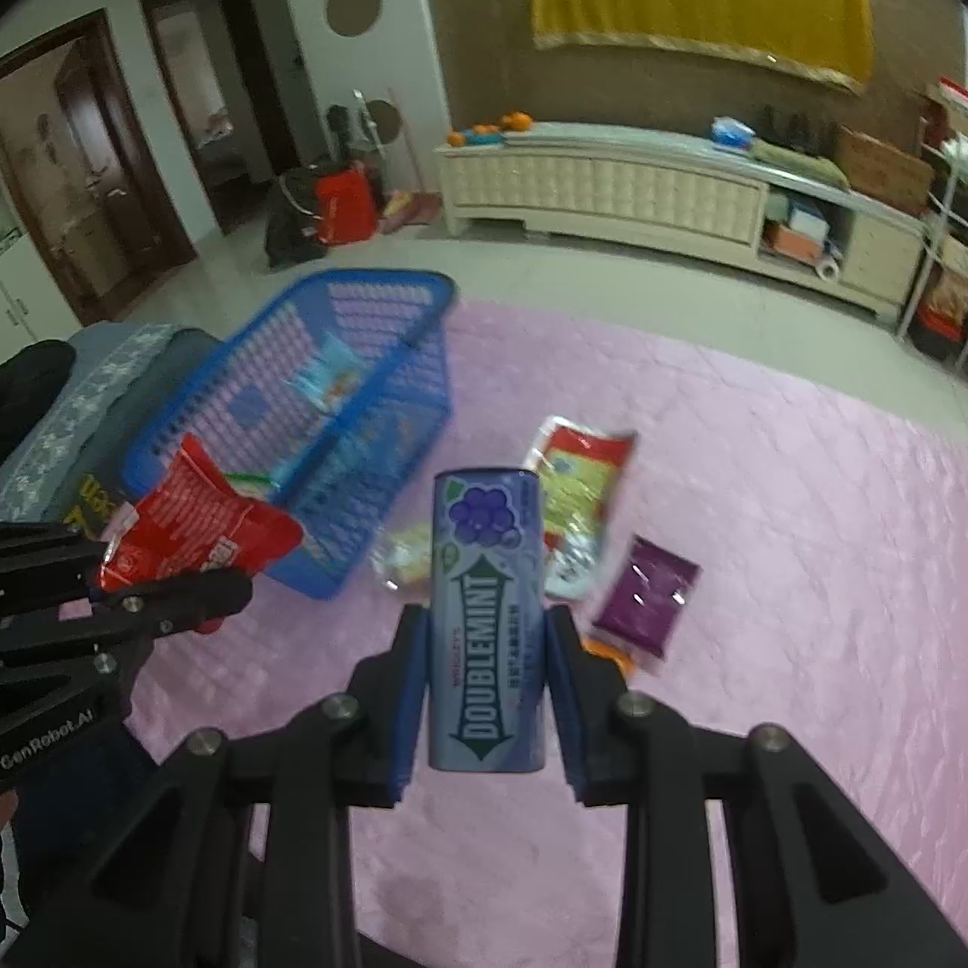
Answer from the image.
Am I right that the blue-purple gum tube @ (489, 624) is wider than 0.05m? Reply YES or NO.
NO
